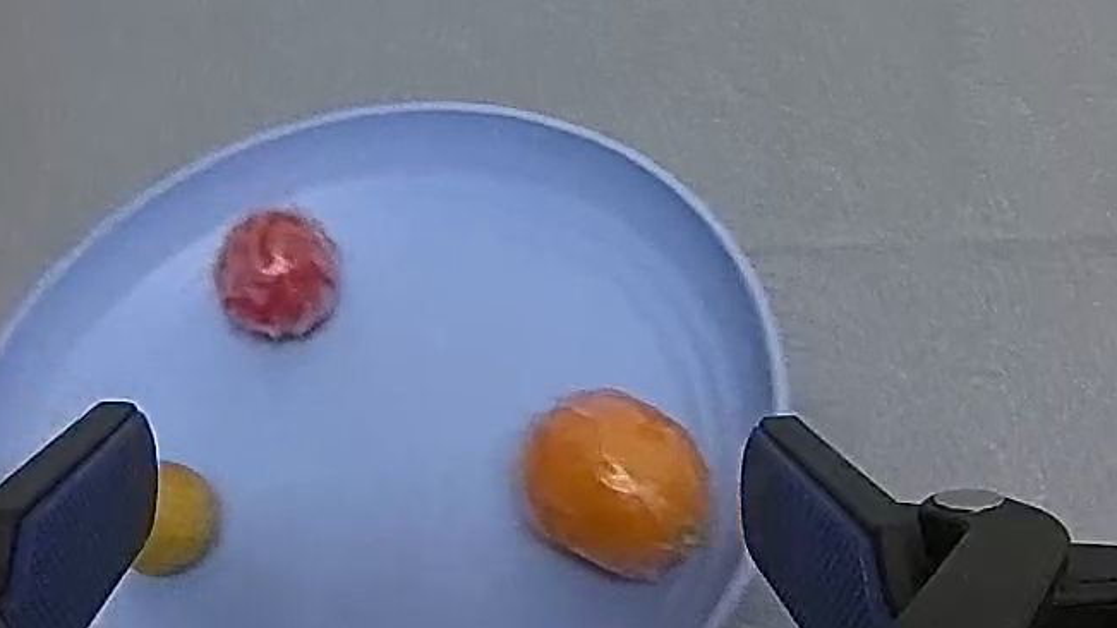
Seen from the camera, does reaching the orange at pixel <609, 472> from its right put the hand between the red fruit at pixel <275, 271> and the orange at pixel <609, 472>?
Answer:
No.
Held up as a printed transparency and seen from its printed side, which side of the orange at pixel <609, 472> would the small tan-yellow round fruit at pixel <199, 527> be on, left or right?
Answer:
Left.
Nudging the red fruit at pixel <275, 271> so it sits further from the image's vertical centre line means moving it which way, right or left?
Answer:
Left.
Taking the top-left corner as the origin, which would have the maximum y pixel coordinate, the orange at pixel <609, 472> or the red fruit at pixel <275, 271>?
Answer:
The orange.
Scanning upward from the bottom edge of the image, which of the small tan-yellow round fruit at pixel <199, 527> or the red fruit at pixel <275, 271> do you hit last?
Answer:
The red fruit.
